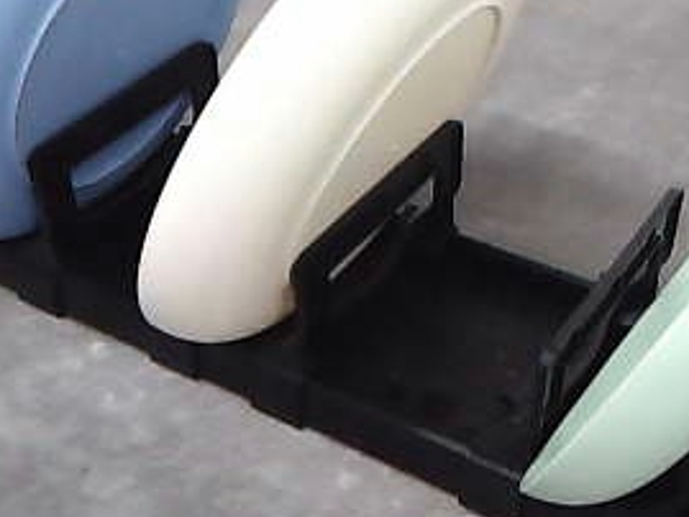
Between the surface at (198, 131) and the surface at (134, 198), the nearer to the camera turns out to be the surface at (198, 131).
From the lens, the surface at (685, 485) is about 340 mm away.
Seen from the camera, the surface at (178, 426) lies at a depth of 437 mm.
